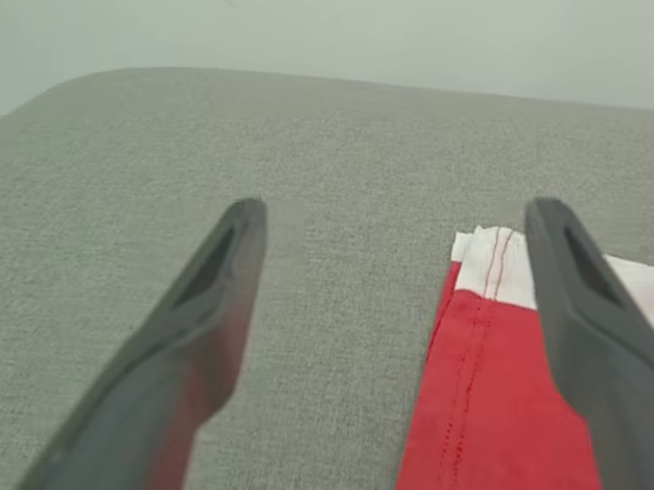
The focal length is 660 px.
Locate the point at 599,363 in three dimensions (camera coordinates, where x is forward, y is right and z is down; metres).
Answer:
(0.076, 0.032, 0.014)

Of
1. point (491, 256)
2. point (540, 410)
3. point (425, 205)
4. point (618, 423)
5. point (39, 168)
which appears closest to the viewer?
point (618, 423)

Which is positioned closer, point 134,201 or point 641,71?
point 134,201

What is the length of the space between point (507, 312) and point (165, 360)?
196 millimetres

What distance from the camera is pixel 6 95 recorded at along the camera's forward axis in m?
0.739

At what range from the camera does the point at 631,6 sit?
1.830ft

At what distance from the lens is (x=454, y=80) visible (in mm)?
631

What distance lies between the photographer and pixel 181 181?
1.153 ft

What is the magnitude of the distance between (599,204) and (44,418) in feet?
0.854

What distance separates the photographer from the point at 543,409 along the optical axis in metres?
0.225

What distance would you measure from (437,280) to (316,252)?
0.056 m

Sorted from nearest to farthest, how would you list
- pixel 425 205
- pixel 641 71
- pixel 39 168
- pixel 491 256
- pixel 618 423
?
1. pixel 618 423
2. pixel 491 256
3. pixel 425 205
4. pixel 39 168
5. pixel 641 71

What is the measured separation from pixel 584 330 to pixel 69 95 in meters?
0.460

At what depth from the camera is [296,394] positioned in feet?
0.796

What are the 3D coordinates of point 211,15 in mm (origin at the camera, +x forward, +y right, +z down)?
(639, -117, -230)

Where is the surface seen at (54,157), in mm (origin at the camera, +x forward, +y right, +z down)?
(384, -157, -51)

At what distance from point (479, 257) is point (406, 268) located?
0.033 meters

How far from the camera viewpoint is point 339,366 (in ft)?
0.820

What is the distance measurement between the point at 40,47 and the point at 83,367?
55.2 cm

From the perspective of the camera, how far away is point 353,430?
23.1cm

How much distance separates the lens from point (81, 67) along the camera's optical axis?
70.0cm

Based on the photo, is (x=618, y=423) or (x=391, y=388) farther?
(x=391, y=388)
